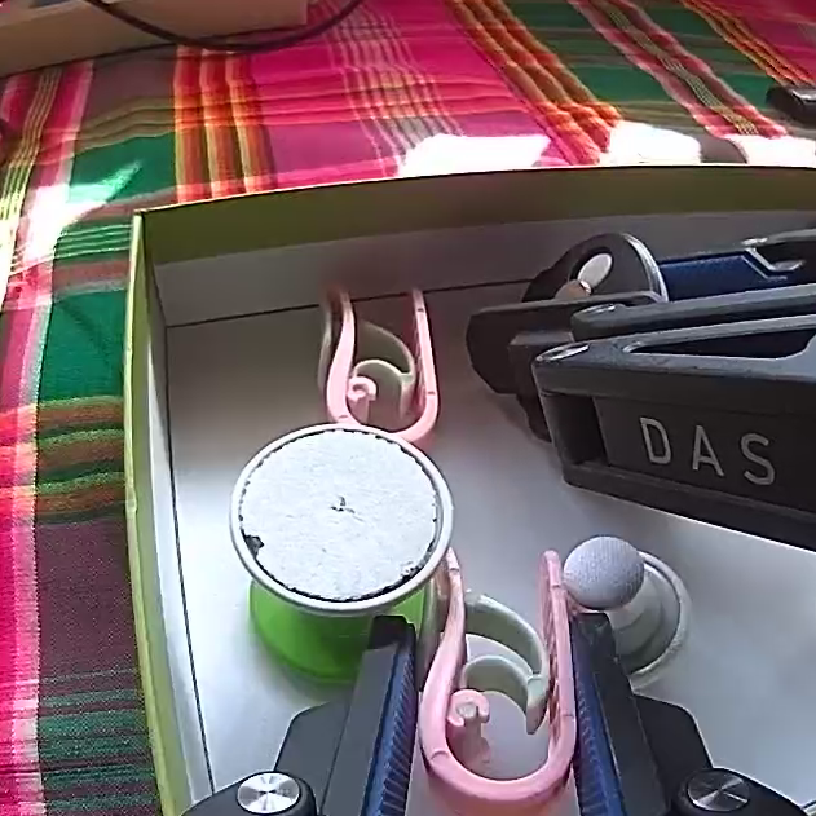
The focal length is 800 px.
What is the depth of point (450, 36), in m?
0.315
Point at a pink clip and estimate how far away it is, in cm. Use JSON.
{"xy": [396, 371], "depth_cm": 16.3}
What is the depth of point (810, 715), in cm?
13.9
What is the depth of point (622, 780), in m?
0.079
